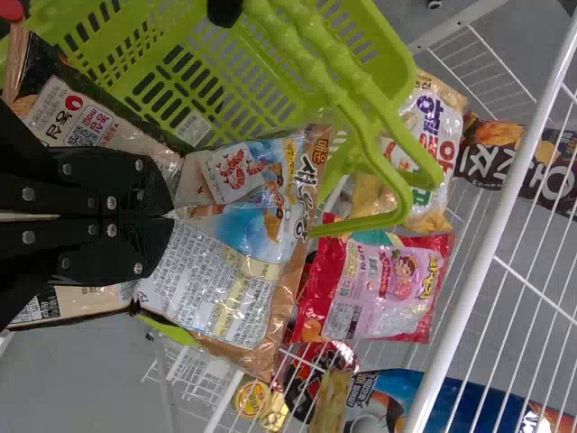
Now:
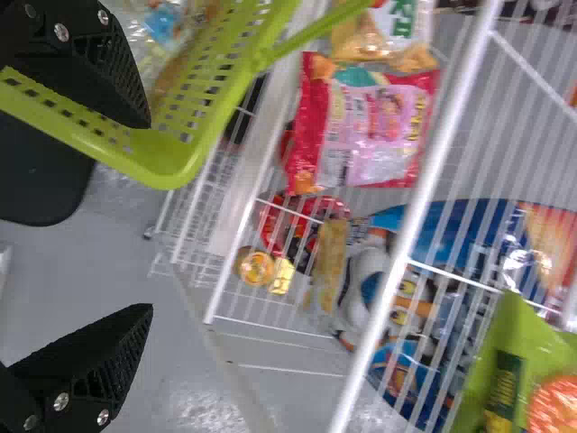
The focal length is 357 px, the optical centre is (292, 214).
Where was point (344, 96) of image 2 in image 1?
[359, 255]
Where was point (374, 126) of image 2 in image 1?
[386, 285]
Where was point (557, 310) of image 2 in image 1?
out of view
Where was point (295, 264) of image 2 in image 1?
[292, 409]
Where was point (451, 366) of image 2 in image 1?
out of view
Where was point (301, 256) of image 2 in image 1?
[300, 400]
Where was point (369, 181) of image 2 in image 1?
[378, 335]
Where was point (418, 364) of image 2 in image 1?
out of view
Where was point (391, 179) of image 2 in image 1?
[401, 334]
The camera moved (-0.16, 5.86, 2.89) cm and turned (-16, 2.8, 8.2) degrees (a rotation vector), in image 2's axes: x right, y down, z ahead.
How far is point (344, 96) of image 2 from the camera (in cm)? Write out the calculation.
In image 1: (359, 255)
Lens distortion: small
Corrected for the turn = (359, 255) rotated by (16, -2.8, -8.2) degrees = (340, 146)
Shift in y = 146 - 96 = 50 px
Pixels from centre = 146 - 214 = -68 px
Depth = (focal length * move down - pixels from centre * move ahead) / shift = (357 * 5.86 - (-68) * 2.89) / 50 = (2092.02 - (-196.52)) / 50 = 2288.54 / 50 = 45.8 cm
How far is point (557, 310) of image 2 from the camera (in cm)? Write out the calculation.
In image 1: out of view, so can't triangulate
Depth by eye ~ 35.7 cm
